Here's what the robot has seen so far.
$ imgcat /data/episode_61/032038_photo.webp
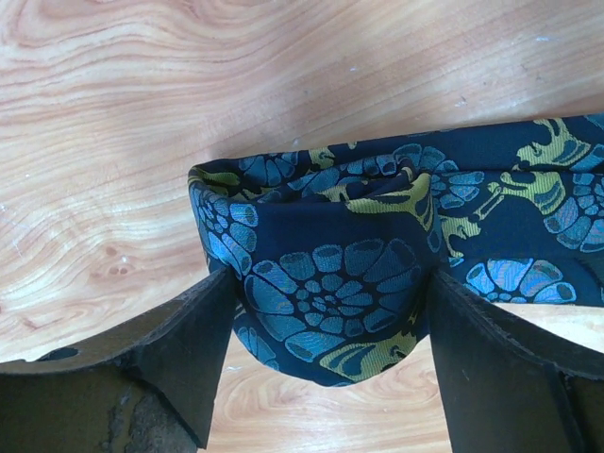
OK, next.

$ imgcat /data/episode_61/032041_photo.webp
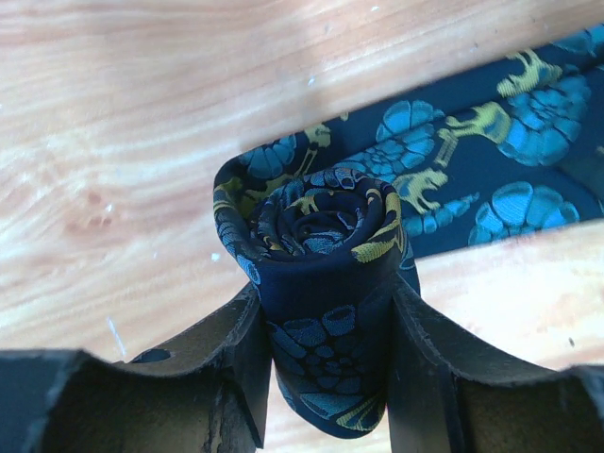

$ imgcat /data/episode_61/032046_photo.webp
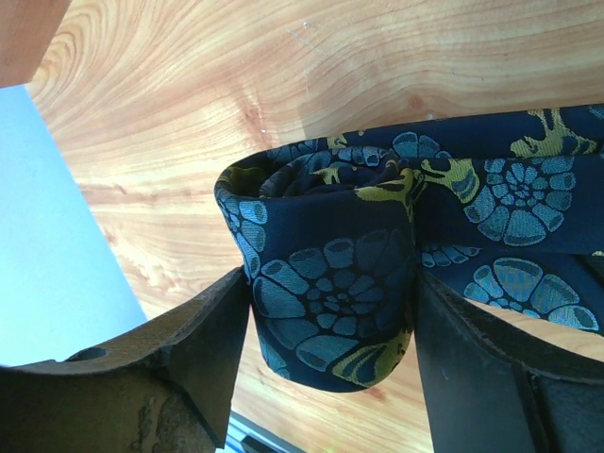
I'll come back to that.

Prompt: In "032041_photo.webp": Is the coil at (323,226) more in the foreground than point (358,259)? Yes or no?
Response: No

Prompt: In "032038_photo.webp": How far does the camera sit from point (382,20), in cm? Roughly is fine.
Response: 14

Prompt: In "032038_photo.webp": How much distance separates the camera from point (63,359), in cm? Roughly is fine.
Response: 7

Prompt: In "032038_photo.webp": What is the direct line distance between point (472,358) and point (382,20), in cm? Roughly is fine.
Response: 11

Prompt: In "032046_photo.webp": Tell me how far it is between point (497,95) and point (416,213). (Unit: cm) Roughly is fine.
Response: 5

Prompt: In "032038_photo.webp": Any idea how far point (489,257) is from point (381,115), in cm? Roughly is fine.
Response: 7

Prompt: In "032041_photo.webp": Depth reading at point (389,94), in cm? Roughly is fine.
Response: 16

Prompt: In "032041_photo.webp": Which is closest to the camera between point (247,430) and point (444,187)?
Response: point (247,430)

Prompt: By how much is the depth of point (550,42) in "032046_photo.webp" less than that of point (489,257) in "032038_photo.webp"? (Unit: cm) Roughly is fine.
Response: 5

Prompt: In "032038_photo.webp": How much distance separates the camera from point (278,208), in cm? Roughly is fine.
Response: 12

